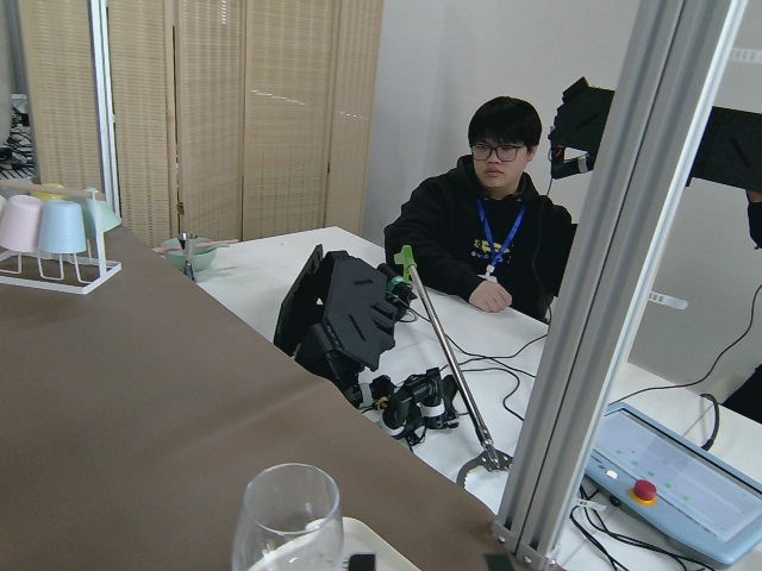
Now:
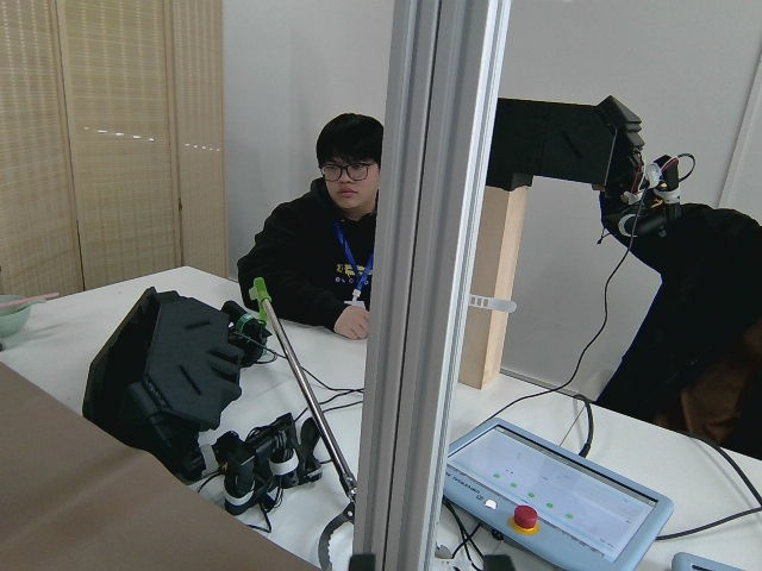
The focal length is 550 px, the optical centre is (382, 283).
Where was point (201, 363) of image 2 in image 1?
[365, 315]
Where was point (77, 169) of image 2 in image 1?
[248, 130]
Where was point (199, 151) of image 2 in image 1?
[350, 120]
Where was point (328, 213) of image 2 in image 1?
[471, 190]
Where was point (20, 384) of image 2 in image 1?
[225, 313]
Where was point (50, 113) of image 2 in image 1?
[233, 79]
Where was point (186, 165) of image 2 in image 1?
[337, 133]
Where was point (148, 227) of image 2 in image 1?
[299, 187]
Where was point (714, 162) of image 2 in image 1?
out of view
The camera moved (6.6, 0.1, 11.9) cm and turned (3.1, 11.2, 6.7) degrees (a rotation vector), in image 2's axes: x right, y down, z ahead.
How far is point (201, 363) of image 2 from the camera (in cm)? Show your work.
In image 1: (365, 315)
Lens distortion: small
Without the rotation = (365, 315) rotated by (-3.1, -11.2, -6.7) degrees = (261, 354)
Shift in x = 261 - 201 = 60 px
Pixels from centre = 261 - 382 = -121 px
Depth = (focal length · move right - pixels from centre · move ahead) / shift = (550 · 6.6 - (-121) · 11.9) / 60 = (3630 - (-1439.9)) / 60 = 5069.9 / 60 = 84.5 cm
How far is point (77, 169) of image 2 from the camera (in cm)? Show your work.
In image 1: (248, 130)
Lens distortion: small
Without the rotation = (248, 130) rotated by (-3.1, -11.2, -6.7) degrees = (113, 176)
Shift in x = 113 - 77 = 36 px
Pixels from centre = 113 - 382 = -269 px
Depth = (focal length · move right - pixels from centre · move ahead) / shift = (550 · 6.6 - (-269) · 11.9) / 36 = (3630 - (-3201.1)) / 36 = 6831.1 / 36 = 189.8 cm
